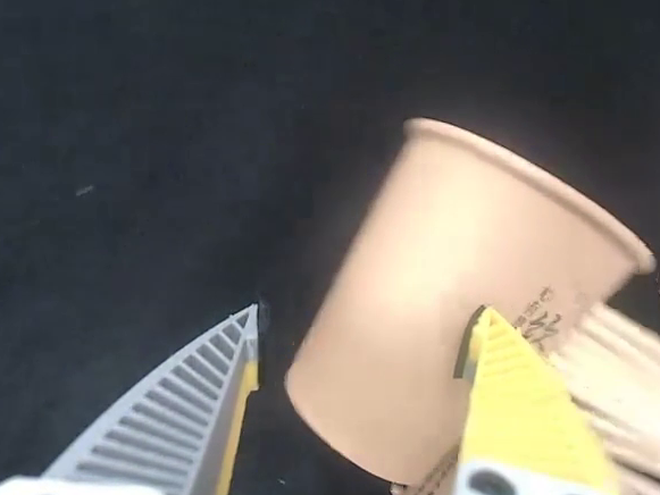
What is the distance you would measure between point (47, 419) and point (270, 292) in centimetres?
8.8

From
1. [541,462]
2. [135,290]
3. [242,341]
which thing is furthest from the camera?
[135,290]

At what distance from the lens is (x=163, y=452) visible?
0.273ft

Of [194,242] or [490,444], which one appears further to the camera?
[194,242]

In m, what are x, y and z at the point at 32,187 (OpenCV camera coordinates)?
(-0.099, -0.020, 0.170)

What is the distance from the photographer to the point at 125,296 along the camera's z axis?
174 millimetres

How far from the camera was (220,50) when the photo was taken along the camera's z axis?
17.2cm

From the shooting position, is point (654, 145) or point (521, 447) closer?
point (521, 447)

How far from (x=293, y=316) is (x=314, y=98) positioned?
0.246 ft

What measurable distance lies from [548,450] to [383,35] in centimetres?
14.0

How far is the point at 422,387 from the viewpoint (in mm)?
136

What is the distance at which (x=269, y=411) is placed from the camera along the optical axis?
18.2 centimetres

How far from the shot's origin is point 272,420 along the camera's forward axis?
0.597 ft

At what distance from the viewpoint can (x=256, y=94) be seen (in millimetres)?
173

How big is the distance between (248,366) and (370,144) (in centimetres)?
9.4

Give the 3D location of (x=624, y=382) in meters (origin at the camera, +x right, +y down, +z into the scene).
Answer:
(0.106, 0.049, 0.190)

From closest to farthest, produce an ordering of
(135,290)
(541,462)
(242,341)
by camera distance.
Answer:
1. (541,462)
2. (242,341)
3. (135,290)

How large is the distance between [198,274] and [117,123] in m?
0.057

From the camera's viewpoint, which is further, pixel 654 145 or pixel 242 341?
pixel 654 145

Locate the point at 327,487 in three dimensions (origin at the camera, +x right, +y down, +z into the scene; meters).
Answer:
(-0.001, 0.086, 0.185)

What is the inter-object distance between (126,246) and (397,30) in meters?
0.117

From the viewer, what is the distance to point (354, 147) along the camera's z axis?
17.7 cm

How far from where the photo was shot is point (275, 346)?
17.9cm
